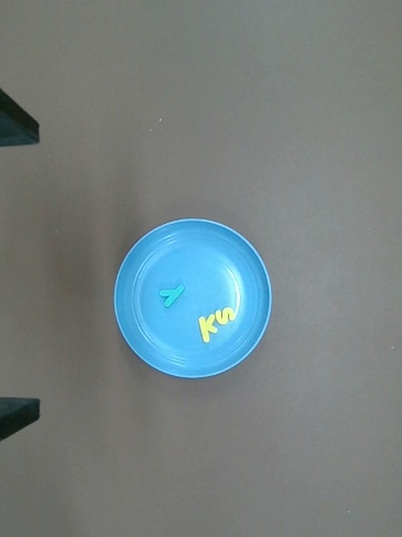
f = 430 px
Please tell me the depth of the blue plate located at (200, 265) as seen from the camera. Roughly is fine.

~54 centimeters

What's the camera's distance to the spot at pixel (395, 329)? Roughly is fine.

~53 centimeters

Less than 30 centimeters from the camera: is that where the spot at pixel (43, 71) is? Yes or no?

No

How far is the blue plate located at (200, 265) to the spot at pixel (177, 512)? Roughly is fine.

~32 centimeters

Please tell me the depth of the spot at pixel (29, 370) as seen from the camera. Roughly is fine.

~56 centimeters

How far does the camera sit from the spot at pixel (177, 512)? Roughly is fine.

~53 centimeters

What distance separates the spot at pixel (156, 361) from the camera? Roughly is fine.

~53 centimeters

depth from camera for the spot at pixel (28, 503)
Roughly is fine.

~55 centimeters

